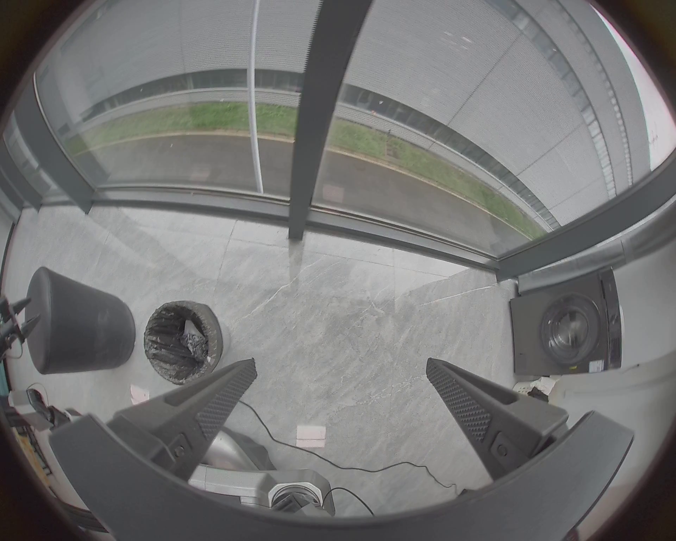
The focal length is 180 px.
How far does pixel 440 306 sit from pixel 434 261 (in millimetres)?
262

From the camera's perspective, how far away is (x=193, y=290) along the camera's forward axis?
62.7 centimetres

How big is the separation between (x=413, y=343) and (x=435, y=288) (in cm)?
33.4

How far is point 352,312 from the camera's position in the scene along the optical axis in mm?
783

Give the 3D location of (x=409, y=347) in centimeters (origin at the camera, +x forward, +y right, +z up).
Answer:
(79.9, 34.4, -35.5)

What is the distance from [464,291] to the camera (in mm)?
1001

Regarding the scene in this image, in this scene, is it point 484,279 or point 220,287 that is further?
point 484,279

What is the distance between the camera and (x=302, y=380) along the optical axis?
0.648m

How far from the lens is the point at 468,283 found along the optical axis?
40.66 inches

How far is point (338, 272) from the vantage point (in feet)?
2.685

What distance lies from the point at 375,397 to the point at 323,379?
24.8 centimetres

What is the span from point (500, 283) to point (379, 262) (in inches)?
44.50

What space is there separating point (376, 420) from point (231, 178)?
118.8 centimetres

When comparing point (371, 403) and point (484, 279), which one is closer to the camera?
point (371, 403)

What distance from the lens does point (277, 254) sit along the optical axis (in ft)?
2.512

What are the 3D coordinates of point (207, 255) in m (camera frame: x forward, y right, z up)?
(0.677, -0.553, 0.070)

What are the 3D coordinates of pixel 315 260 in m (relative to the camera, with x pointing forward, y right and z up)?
(0.805, -0.098, 0.052)

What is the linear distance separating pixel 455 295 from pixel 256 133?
1228 millimetres

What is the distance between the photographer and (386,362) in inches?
29.46

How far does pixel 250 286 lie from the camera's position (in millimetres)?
699
